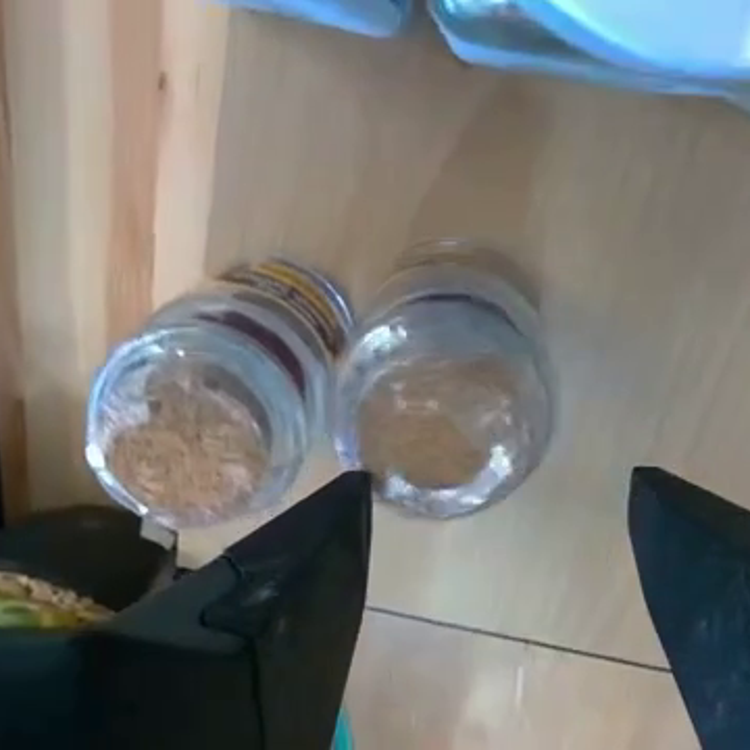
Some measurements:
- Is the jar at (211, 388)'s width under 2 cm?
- no
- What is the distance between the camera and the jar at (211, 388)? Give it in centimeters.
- about 10.8 cm
